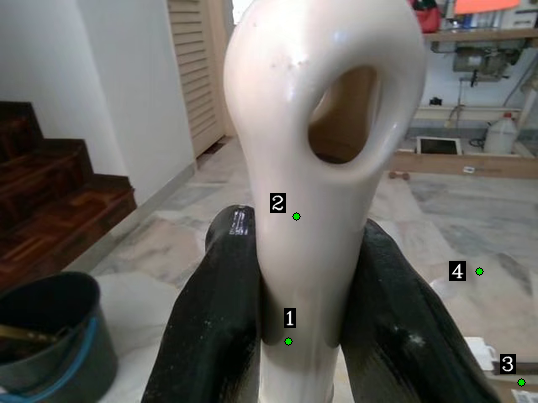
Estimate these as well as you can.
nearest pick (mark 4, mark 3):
mark 3
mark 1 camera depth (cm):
7.5
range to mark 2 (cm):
5.8
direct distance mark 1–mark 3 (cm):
104.2
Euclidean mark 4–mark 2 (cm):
129.9
